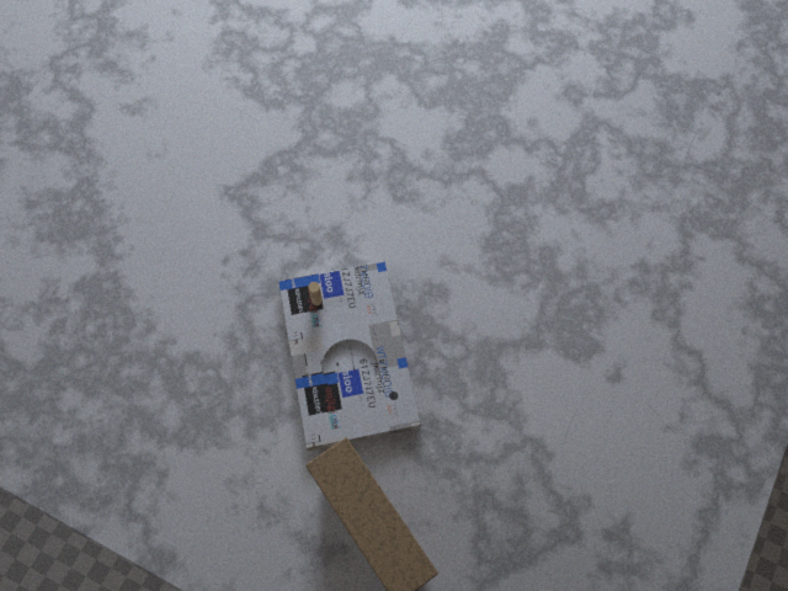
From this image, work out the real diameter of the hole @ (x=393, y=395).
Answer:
0.007m
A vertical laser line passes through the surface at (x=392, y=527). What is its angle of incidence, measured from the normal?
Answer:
0°
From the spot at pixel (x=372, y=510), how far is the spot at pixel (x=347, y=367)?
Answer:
0.163m
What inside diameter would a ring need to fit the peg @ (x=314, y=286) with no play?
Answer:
0.008m
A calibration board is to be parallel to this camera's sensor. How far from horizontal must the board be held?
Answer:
20°
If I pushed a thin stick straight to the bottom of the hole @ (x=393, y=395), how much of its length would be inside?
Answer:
0.006m
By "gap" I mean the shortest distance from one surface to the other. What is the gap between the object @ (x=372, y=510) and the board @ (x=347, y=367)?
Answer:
0.017m
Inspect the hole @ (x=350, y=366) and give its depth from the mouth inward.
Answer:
0.005m
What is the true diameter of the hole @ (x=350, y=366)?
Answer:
0.042m
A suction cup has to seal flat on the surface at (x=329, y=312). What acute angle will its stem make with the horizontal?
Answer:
90°
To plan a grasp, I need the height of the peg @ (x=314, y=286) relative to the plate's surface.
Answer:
0.029m
